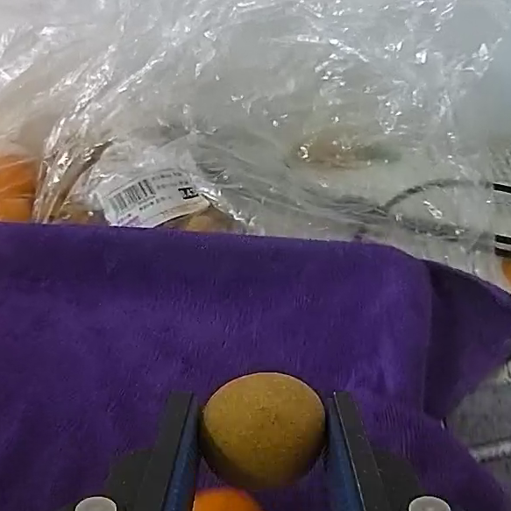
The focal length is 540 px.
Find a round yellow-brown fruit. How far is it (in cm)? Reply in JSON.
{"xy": [263, 423], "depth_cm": 10.2}
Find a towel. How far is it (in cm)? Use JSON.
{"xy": [5, 356], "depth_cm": 23.9}
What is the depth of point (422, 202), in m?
0.289
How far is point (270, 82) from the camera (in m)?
0.286
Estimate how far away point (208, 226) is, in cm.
26.3
